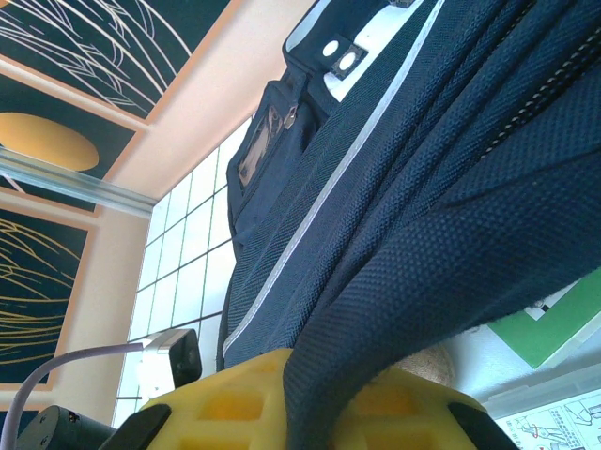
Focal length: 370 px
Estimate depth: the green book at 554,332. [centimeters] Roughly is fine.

16

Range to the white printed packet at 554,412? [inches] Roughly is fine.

6

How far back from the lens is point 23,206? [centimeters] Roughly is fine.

73

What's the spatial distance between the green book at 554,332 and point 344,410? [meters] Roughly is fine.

0.15

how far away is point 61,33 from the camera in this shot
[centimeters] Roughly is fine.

49

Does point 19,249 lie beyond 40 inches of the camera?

No

